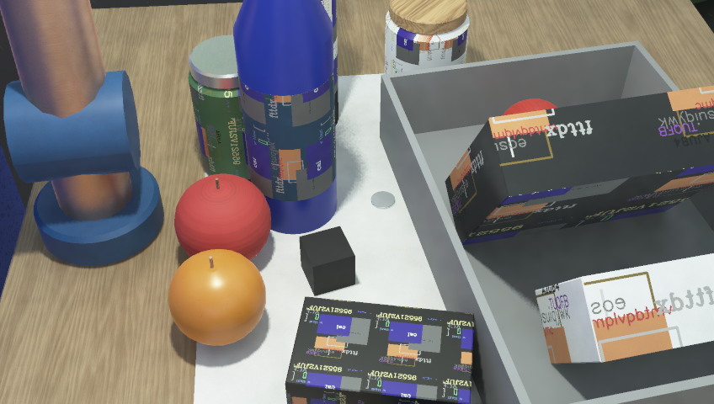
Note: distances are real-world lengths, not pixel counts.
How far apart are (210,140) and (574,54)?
0.357 m

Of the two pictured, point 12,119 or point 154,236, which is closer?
point 12,119

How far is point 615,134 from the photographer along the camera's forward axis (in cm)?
61.5

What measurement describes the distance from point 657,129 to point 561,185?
0.088 meters

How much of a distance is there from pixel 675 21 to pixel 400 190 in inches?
17.70

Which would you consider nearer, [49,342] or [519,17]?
[49,342]

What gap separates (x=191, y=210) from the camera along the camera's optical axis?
677 millimetres

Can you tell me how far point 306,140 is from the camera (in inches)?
26.80

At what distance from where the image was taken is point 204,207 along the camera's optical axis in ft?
2.212

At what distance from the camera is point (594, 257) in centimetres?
72.4

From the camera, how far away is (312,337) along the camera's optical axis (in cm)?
59.0

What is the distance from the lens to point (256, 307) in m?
0.636

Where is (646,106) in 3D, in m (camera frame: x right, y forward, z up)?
(0.212, 0.624, 0.070)

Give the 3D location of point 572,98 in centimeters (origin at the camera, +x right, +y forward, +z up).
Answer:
(21.7, 86.0, 10.5)

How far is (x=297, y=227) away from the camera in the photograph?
0.744 metres

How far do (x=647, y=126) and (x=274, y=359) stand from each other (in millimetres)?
327

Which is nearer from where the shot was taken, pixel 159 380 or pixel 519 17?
pixel 159 380
